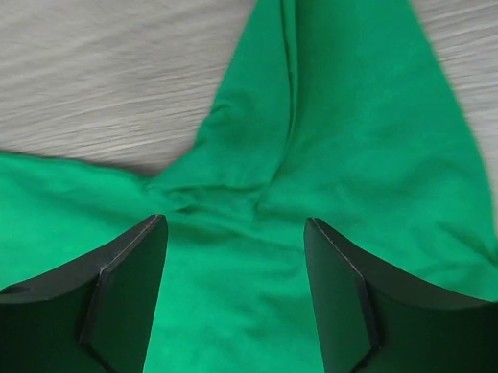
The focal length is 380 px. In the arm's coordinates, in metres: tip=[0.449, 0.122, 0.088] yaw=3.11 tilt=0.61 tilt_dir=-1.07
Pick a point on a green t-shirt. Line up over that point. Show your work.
Green t-shirt: at (354, 123)
Going straight down, the gripper lands at: (275, 172)
Offset right in the picture ≈ 0.039 m
Offset up in the picture ≈ 0.030 m
Picture right, in the arm's axes = (cos(yaw), sin(yaw)) = (cos(3.11), sin(3.11)) = (-1.000, 0.032)
Picture up, in the arm's axes = (-sin(yaw), cos(yaw)) = (-0.032, -1.000)
Move = offset right * picture right + offset up * picture up = 0.039 * (-1.000, 0.032) + 0.030 * (-0.032, -1.000) = (-0.040, -0.029) m
Goal = tip + move = (0.449, 0.122) + (-0.040, -0.029) = (0.409, 0.093) m
Distance to move = sqrt((-0.040)^2 + (-0.029)^2) = 0.049 m
Lined up before moving (within 0.02 m)? 0.049 >= 0.02, so no
